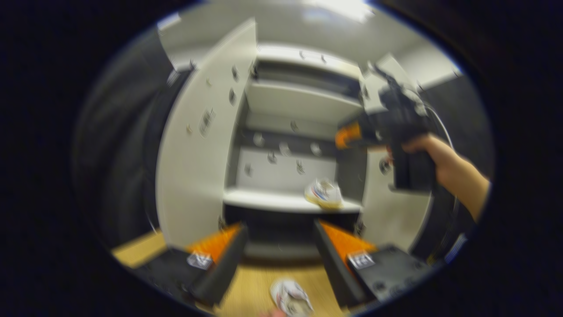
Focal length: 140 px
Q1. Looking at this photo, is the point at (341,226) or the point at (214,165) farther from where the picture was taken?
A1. the point at (341,226)

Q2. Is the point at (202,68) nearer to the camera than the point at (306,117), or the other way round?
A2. the point at (202,68)

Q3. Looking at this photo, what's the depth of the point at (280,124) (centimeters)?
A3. approximately 70.2 centimetres

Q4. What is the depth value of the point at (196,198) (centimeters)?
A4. approximately 21.0 centimetres

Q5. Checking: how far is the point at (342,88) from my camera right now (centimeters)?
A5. approximately 58.6 centimetres

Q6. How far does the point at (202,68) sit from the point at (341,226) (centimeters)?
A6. approximately 73.7 centimetres

